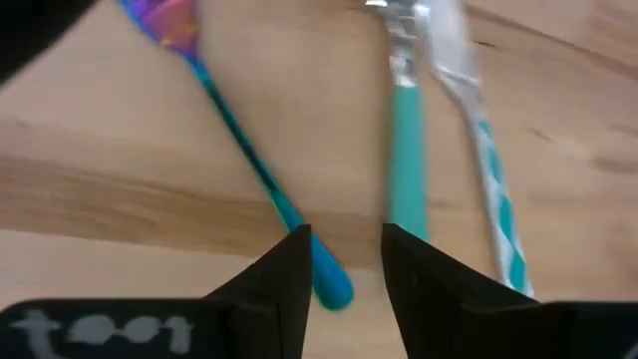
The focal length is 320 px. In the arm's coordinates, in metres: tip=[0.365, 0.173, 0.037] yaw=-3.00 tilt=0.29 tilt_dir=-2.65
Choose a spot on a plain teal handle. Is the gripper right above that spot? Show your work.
Plain teal handle: pixel (409, 183)
Going straight down, the gripper lands at: (319, 203)
Error right in the picture ≈ 0.043 m
Error up in the picture ≈ 0.007 m
Picture right, in the arm's axes = (cos(yaw), sin(yaw)) = (cos(-3.00), sin(-3.00)) = (-0.990, -0.141)
Picture up, in the arm's axes = (-sin(yaw), cos(yaw)) = (0.141, -0.990)
Move = error right · picture right + error up · picture up = 0.043 · (-0.990, -0.141) + 0.007 · (0.141, -0.990) = (-0.042, -0.013) m
New position = tip + move = (0.365, 0.173) + (-0.042, -0.013) = (0.323, 0.160) m
Length of the move = √((-0.042)² + (-0.013)²) = 0.044 m
Lined up (within 0.02 m)? 0.044 ≥ 0.02, so no
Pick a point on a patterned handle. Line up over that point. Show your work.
Patterned handle: pixel (512, 267)
Going straight down, the gripper lands at: (319, 203)
Error right in the picture ≈ 0.117 m
Error up in the picture ≈ -0.050 m
Picture right, in the arm's axes = (cos(yaw), sin(yaw)) = (cos(-3.00), sin(-3.00)) = (-0.990, -0.141)
Picture up, in the arm's axes = (-sin(yaw), cos(yaw)) = (0.141, -0.990)
Move = error right · picture right + error up · picture up = 0.117 · (-0.990, -0.141) + (-0.050) · (0.141, -0.990) = (-0.123, 0.033) m
New position = tip + move = (0.365, 0.173) + (-0.123, 0.033) = (0.242, 0.206) m
Length of the move = √((-0.123)² + 0.033²) = 0.127 m
Lined up already (within 0.02 m)? 0.127 ≥ 0.02, so no
